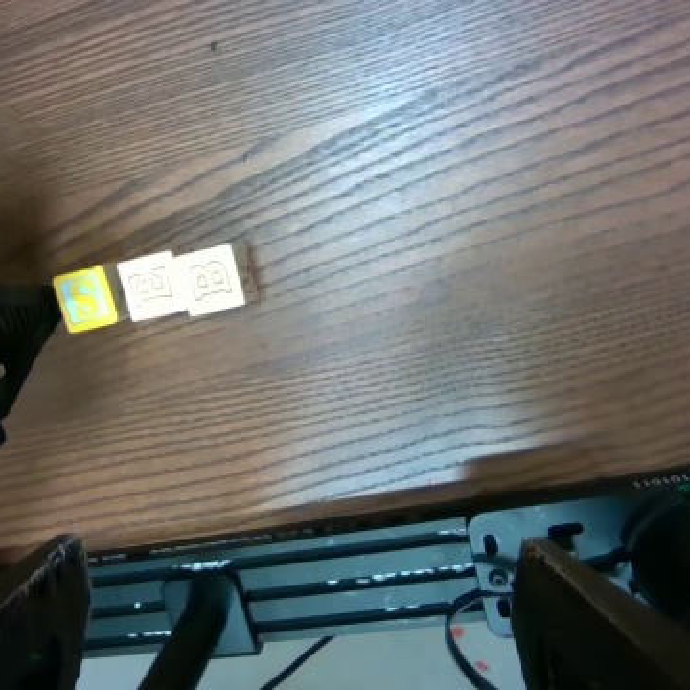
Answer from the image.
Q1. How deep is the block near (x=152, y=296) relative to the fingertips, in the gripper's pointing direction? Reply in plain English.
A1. Counting only the direction the gripper points, the block near (x=152, y=296) is ahead of the jaw tips by 21.8 cm.

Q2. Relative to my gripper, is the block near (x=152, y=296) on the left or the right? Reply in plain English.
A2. The lateral correction needed for the block near (x=152, y=296) is to the left.

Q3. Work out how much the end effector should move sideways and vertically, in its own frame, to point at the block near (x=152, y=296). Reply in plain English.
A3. In the gripper's own frame, pointing the fingers straight at the block near (x=152, y=296) calls for a shift of 7.3 cm to the left and 3.6 cm down.

